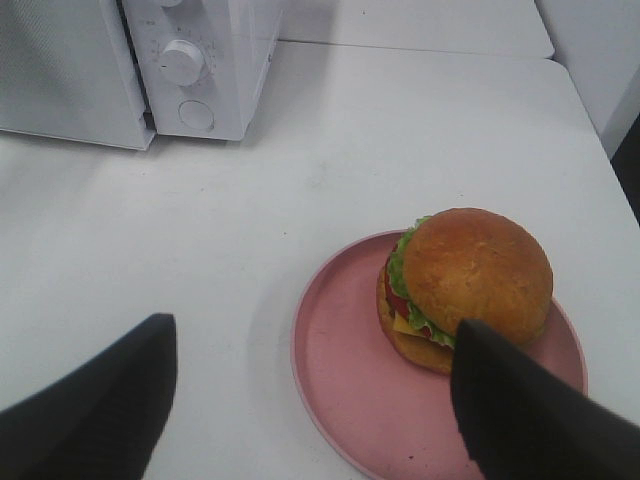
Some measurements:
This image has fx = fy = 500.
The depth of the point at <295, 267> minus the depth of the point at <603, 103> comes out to -0.134 m.
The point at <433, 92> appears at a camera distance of 0.604 m.
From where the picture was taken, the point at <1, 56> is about 0.475 m away.
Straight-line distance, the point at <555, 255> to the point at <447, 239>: 0.177 m.
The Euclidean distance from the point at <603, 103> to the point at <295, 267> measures 0.399 m.
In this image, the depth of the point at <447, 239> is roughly 0.311 m.
